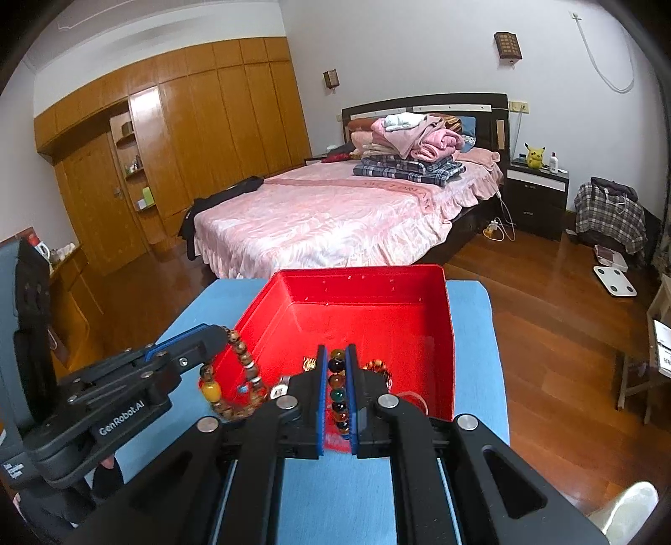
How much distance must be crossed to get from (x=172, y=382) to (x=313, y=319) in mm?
292

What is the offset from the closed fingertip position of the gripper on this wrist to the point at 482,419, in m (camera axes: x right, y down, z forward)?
(0.148, 0.098, 0.076)

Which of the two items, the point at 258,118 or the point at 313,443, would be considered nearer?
the point at 313,443

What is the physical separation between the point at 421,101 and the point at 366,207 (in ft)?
5.905

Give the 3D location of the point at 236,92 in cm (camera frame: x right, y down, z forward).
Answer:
(-125.0, -246.0, 240.1)

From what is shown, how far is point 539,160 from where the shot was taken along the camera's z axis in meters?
1.167

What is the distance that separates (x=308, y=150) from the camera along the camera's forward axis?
11.293 ft

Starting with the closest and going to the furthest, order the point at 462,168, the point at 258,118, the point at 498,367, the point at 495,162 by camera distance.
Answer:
the point at 498,367 → the point at 462,168 → the point at 495,162 → the point at 258,118

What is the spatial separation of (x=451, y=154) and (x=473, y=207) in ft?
1.222

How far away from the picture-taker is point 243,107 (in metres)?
2.560

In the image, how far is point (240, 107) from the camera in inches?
99.90

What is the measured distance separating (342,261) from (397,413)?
763 mm

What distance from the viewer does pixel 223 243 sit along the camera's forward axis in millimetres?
1036

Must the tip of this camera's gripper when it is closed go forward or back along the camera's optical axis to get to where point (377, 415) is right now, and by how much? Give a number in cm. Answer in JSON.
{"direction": "back", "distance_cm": 5.5}

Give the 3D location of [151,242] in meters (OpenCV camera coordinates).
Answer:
(-2.315, -0.553, 2.606)

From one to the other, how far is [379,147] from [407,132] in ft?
0.721

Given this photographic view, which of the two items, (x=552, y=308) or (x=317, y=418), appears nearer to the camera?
(x=317, y=418)

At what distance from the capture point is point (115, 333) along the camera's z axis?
54.73 inches

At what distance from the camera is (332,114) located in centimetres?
276.3

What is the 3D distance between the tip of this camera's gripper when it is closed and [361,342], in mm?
207

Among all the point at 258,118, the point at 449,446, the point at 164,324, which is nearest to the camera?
the point at 449,446

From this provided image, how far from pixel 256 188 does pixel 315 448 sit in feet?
6.414

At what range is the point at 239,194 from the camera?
1718mm

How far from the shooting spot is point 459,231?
132.0 cm

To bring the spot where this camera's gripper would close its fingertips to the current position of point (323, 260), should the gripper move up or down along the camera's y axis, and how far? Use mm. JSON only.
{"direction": "up", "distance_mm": 115}

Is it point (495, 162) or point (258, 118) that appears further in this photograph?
point (258, 118)

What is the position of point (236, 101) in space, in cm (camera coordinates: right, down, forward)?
(-125.0, -233.5, 246.0)
